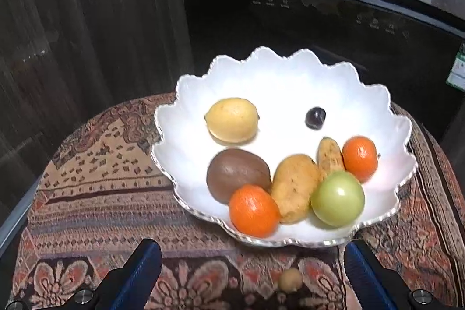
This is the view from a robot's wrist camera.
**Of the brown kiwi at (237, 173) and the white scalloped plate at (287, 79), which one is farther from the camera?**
the white scalloped plate

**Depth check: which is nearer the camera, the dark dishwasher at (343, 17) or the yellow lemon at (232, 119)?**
the yellow lemon

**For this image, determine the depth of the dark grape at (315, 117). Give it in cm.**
approximately 33.2 cm

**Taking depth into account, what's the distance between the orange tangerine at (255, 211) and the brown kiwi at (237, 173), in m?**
approximately 0.049 m

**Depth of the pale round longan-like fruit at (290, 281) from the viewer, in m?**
approximately 0.217 m

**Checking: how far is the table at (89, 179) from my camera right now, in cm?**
approximately 30.6 cm

